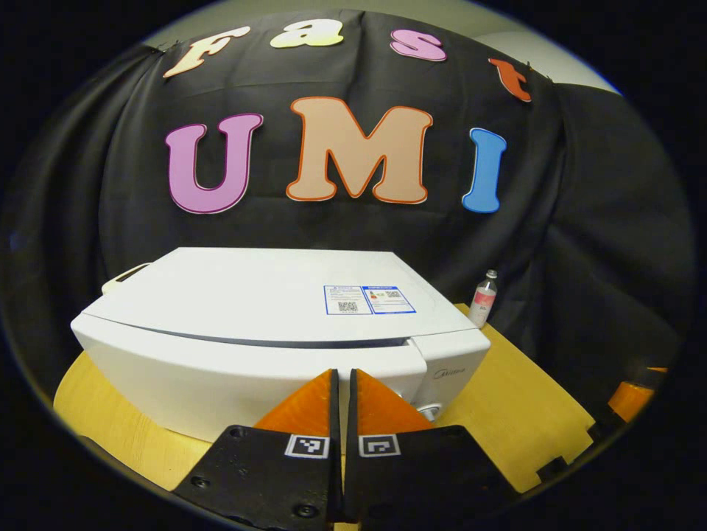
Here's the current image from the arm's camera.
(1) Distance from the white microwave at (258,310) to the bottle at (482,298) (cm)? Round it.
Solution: around 52 cm
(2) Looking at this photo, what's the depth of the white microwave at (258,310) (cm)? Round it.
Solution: around 18 cm
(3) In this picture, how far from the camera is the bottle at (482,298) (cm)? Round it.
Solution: around 51 cm
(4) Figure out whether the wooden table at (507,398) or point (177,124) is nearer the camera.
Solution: the wooden table at (507,398)
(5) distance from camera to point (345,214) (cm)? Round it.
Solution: around 58 cm
